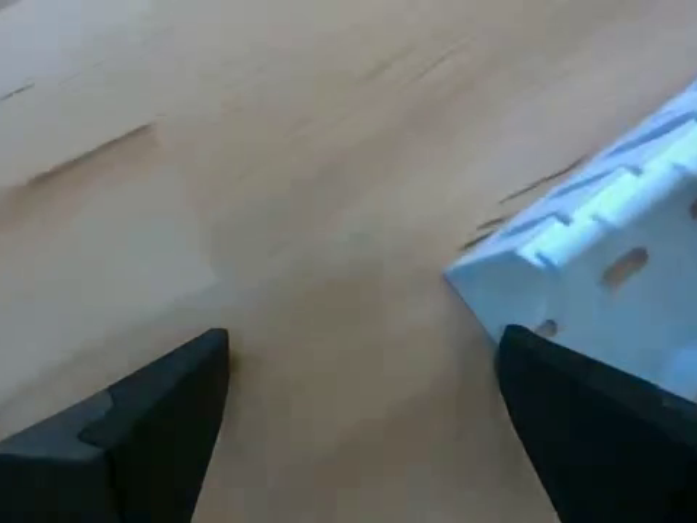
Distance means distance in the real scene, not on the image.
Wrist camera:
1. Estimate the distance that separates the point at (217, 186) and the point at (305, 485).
The direct distance between the point at (217, 186) and the point at (305, 485) works out to 7.2 cm.
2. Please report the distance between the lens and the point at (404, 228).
The distance from the camera to the point at (404, 228) is 11.2 cm.
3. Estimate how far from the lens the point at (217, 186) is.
The camera is separated from the point at (217, 186) by 10.9 cm.
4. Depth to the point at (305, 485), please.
Seen from the camera, the point at (305, 485) lies at a depth of 10.5 cm.
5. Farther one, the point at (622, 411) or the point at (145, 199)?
When the point at (622, 411) and the point at (145, 199) are compared by camera distance, the farther is the point at (145, 199).
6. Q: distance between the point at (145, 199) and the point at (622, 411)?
From the point at (145, 199) to the point at (622, 411) it is 10.1 cm.
